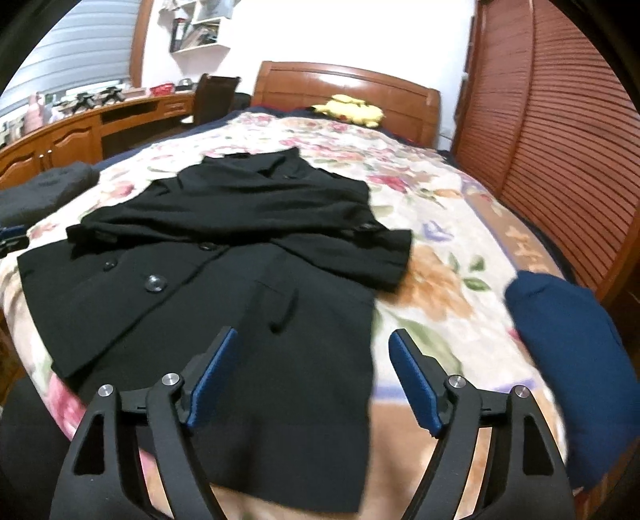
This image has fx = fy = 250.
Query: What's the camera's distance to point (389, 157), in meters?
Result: Close to 0.965 m.
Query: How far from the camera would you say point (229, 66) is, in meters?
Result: Roughly 1.517 m from the viewpoint.
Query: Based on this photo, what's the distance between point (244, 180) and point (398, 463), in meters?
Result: Roughly 0.468 m.
